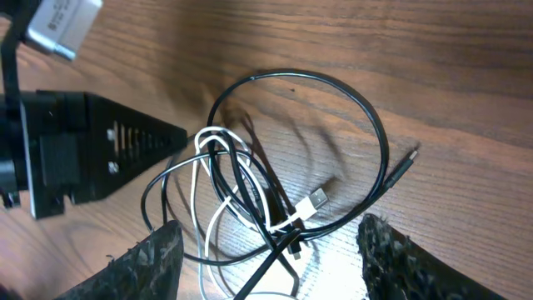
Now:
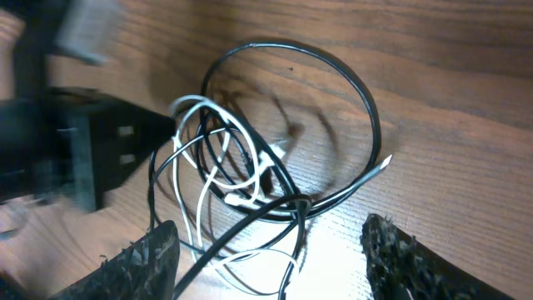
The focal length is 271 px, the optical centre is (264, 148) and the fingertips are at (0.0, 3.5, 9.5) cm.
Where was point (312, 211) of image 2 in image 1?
[320, 229]
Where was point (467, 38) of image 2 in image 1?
[460, 60]
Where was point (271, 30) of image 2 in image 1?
[272, 53]
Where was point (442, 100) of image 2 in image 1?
[439, 119]
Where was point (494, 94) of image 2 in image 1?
[489, 113]
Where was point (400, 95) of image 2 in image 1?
[399, 114]
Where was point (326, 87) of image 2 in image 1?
[327, 108]
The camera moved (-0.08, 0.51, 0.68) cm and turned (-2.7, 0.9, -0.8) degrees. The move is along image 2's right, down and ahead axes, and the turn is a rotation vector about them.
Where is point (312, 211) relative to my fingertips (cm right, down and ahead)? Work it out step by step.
Match in image 1: (320, 229)
Lens distortion: small
Without the rotation = (320, 229) rotated by (2.7, -0.9, 0.8) degrees = (314, 216)
Shift in y = 216 - 211 = 5 px, too small to triangulate
Depth ~ 22.1 cm
Right of the camera = (x - centre x) * depth / focal length = (312 - 264) * 22.1 / 271 = 3.9 cm
Down from the camera = (y - centre y) * depth / focal length = (211 - 148) * 22.1 / 271 = 5.1 cm
From the fingertips = (right, down, depth) - fingertips = (3.9, 5.1, 22.1) - (0.0, 3.5, 9.5) = (3.9, 1.6, 12.6) cm
Between the fingers? no
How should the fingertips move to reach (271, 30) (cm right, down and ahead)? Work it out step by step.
Match in image 1: (272, 53)
Lens distortion: small
Without the rotation = (272, 53) rotated by (2.7, -0.9, 0.8) degrees = (269, 39)
Shift in y = 39 - 30 = 9 px, too small to triangulate
Depth ~ 22.6 cm
Right of the camera = (x - centre x) * depth / focal length = (271 - 264) * 22.6 / 271 = 0.6 cm
Down from the camera = (y - centre y) * depth / focal length = (30 - 148) * 22.6 / 271 = -9.8 cm
From the fingertips = (right, down, depth) - fingertips = (0.6, -9.8, 22.6) - (0.0, 3.5, 9.5) = (0.6, -13.3, 13.1) cm
Between the fingers? no
